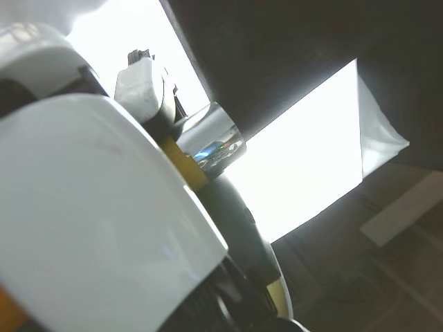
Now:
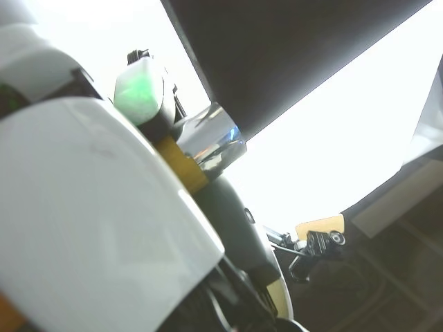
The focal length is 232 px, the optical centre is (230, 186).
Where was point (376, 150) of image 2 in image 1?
[323, 166]
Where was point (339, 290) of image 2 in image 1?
[353, 301]
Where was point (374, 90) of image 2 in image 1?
[295, 118]
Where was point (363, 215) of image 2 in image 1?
[372, 223]
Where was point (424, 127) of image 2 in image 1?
[372, 142]
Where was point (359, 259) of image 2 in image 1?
[372, 268]
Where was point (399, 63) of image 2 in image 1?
[311, 95]
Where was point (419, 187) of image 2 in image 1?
[433, 191]
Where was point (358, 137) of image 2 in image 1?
[296, 158]
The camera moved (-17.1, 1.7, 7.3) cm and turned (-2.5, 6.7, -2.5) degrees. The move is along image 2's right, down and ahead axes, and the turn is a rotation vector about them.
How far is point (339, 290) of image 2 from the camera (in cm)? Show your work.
Match in image 1: (353, 301)
Lens distortion: too large to triangulate
Depth ≈ 181.5 cm
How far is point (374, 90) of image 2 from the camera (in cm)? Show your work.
Match in image 1: (295, 118)
Lens distortion: too large to triangulate
Depth ≈ 39.4 cm
